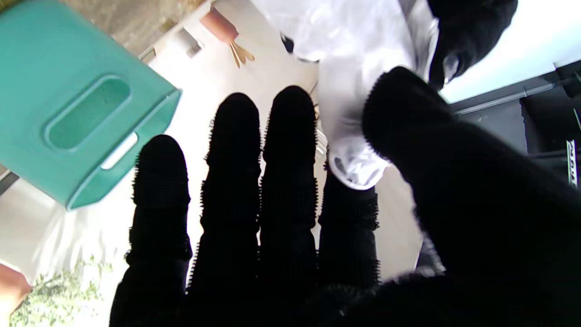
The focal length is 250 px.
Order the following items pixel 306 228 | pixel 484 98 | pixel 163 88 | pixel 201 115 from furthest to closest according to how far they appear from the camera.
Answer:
pixel 484 98, pixel 201 115, pixel 163 88, pixel 306 228

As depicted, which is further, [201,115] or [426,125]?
[201,115]

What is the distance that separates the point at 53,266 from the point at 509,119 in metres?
3.68

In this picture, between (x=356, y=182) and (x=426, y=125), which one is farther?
(x=356, y=182)

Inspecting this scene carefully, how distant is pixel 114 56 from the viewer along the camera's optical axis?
0.772 feet

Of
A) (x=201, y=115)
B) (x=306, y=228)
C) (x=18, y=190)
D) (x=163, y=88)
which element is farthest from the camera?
(x=201, y=115)

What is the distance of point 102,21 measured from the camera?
33.6cm

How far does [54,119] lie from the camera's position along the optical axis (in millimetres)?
201

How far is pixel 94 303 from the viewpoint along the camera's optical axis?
0.50m

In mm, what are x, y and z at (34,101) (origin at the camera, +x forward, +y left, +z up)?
(198, 201, 50)

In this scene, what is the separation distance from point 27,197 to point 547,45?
3.37 metres

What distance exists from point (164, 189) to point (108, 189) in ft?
1.31

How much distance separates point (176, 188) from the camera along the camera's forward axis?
0.10 metres

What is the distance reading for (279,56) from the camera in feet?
2.58

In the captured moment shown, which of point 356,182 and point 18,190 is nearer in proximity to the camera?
point 356,182

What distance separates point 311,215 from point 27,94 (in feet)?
0.83

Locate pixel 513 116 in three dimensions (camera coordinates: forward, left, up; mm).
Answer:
(2619, -2474, 491)

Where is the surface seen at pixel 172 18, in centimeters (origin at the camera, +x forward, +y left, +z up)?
(52.2, 23.2, 30.4)

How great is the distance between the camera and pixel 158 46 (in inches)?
24.03

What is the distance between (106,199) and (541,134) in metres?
3.77

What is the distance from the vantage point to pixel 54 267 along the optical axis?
469mm

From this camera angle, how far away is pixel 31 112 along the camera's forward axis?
0.643 ft

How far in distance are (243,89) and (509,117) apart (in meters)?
3.22
